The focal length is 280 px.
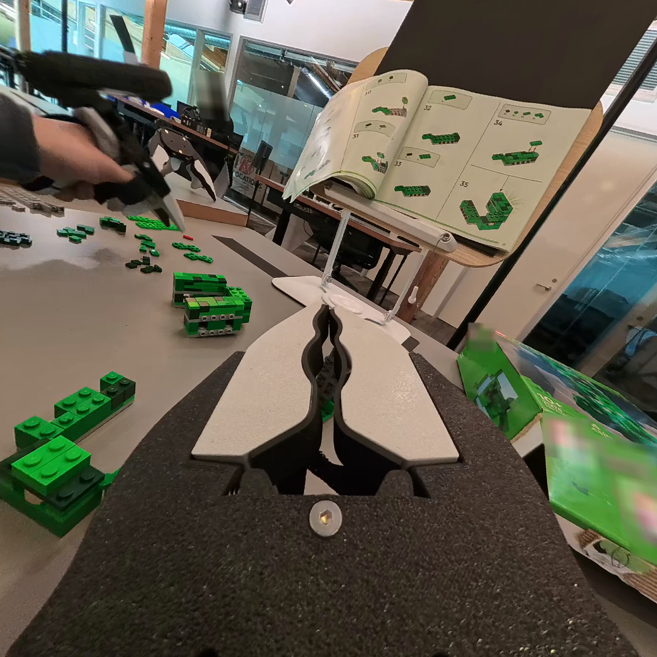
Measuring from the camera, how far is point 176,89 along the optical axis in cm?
489.0

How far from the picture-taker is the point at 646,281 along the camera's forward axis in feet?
8.793

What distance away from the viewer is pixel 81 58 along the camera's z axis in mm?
262

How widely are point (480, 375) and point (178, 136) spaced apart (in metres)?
0.770

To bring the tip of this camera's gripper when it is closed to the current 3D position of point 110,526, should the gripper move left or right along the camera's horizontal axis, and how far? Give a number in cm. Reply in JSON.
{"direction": "left", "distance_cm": 4.1}

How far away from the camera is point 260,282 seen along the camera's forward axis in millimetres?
427

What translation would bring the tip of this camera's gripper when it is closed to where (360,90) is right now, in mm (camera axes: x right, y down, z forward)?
(45, -326, 245)

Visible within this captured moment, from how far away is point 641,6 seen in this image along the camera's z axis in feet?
0.989

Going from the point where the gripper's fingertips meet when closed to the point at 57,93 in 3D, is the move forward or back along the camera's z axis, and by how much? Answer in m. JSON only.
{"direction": "forward", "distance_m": 0.121}

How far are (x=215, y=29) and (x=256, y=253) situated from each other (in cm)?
666.2

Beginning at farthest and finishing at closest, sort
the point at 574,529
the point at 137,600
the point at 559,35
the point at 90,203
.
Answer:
the point at 90,203 → the point at 559,35 → the point at 574,529 → the point at 137,600

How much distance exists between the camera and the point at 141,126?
305.5 cm

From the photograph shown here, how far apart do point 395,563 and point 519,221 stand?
38.9cm

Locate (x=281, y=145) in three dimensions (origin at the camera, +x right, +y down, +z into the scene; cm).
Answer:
(-78.2, -306.3, 461.6)

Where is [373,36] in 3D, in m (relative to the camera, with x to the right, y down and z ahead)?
(0.564, -3.685, 3.482)

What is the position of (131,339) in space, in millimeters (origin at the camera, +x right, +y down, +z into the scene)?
(-155, 9, 217)

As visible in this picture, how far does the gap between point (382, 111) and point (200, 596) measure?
0.455m

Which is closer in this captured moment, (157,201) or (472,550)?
(472,550)

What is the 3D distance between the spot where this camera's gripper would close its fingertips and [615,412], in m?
0.358

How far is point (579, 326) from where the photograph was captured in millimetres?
2993

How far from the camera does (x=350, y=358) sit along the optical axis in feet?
0.304

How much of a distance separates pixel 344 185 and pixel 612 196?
145.76 inches

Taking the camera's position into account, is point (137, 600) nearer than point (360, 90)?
Yes

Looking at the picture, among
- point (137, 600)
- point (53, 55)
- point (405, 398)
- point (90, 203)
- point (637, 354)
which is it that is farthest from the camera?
point (637, 354)

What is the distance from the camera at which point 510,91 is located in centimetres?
34.3

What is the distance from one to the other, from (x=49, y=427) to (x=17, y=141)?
0.861 feet

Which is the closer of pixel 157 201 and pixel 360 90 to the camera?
pixel 157 201
